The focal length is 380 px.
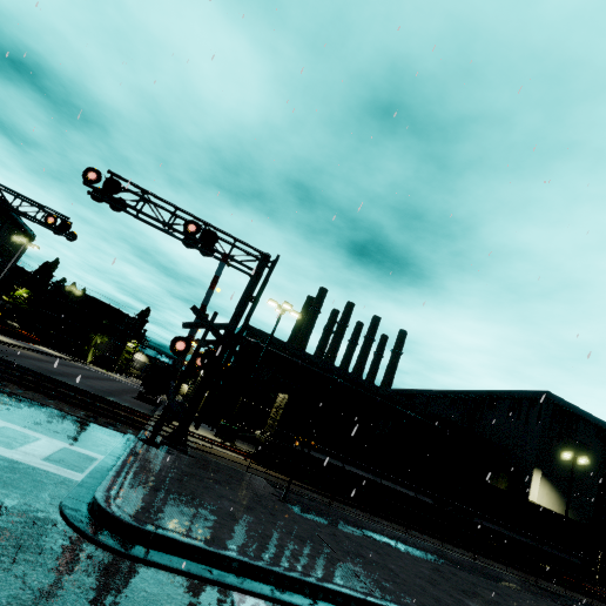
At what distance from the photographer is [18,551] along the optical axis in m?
4.36

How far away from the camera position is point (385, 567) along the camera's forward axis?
9.13 metres

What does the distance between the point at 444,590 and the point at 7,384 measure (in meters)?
16.1

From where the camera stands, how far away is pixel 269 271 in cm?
1690

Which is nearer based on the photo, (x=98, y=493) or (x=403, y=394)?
(x=98, y=493)

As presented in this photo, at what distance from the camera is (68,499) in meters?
6.18

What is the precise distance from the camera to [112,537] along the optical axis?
5460 mm

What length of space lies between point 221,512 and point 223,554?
2.49 metres

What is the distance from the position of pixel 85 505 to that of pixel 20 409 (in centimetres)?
747

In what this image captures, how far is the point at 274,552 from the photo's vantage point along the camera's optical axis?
696 centimetres

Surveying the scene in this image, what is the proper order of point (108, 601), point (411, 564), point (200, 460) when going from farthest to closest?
point (200, 460) > point (411, 564) > point (108, 601)

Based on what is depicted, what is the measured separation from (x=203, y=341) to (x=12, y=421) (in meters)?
5.92

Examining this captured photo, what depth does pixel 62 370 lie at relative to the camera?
111ft

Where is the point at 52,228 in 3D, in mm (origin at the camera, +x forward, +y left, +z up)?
(23141, 14989, 4414)

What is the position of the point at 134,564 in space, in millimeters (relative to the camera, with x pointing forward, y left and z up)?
(5101, 2270, -3549)

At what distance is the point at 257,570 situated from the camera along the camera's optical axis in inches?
234

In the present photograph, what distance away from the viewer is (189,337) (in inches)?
553

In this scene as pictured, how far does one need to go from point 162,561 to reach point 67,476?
3.43 meters

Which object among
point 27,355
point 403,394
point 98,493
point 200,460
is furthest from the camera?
point 403,394

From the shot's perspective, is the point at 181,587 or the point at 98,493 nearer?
the point at 181,587

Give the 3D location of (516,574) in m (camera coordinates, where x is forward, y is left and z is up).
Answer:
(18.45, -10.83, -13.82)

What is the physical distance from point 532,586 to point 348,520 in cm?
1105

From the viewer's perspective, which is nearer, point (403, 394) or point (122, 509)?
point (122, 509)
